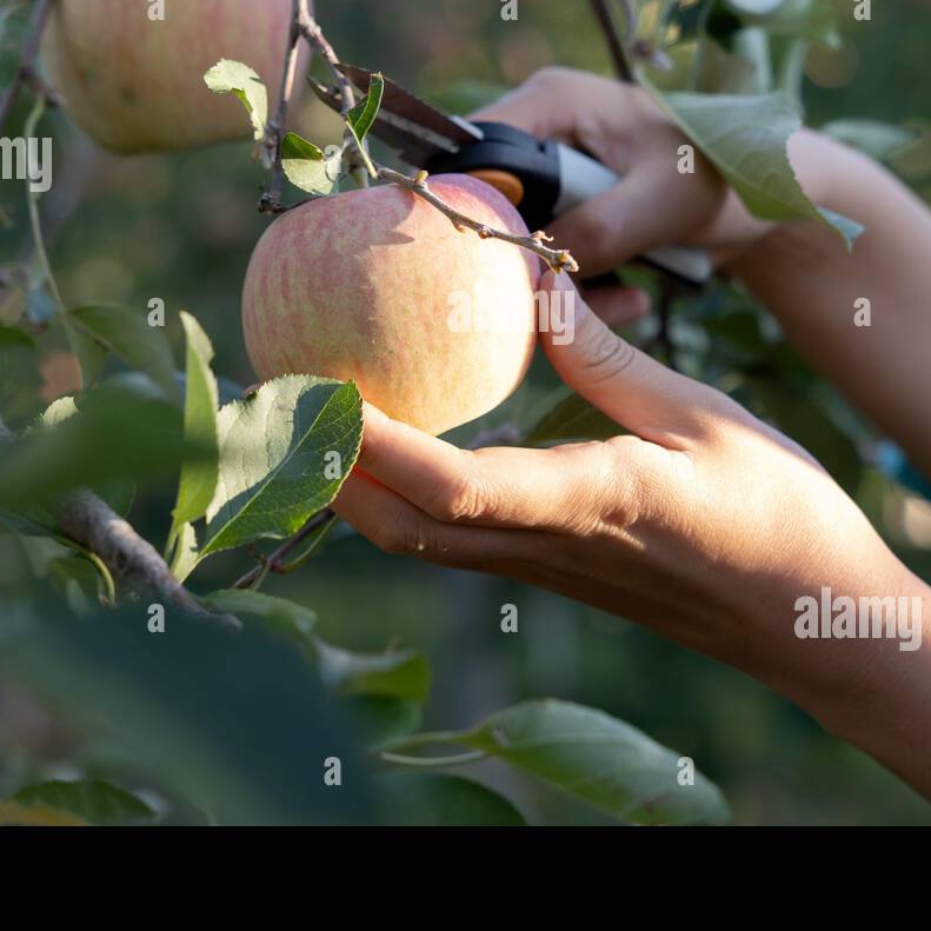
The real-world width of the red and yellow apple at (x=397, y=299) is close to 72 mm.
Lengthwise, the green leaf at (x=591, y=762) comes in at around 97 mm.
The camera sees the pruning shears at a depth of 607 mm.
